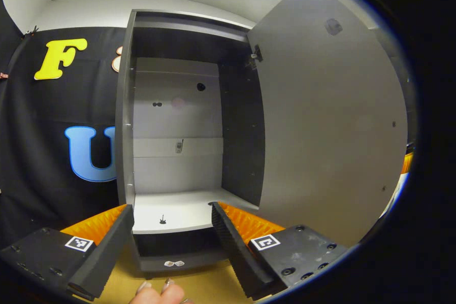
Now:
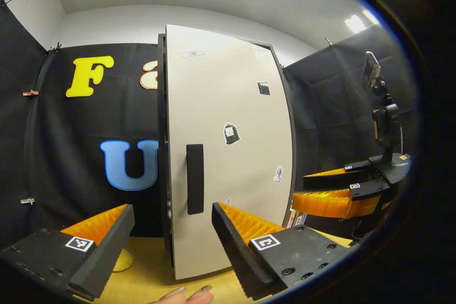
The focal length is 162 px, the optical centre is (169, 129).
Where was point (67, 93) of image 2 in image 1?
[36, 76]
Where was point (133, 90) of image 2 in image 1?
[104, 74]
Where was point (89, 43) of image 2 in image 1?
[65, 27]
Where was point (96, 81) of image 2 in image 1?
[66, 63]
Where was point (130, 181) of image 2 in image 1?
[96, 172]
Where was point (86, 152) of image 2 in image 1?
[50, 138]
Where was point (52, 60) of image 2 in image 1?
[26, 43]
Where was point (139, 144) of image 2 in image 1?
[107, 131]
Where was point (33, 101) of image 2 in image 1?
[2, 85]
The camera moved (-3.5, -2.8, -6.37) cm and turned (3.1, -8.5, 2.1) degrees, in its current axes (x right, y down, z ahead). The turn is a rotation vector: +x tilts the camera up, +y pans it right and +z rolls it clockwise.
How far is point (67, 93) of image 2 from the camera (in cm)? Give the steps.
In image 1: (36, 76)
Lens distortion: too large to triangulate
Depth by eye ≈ 82.9 cm
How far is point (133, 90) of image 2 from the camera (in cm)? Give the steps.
In image 1: (104, 74)
Lens distortion: too large to triangulate
Depth by eye ≈ 91.0 cm
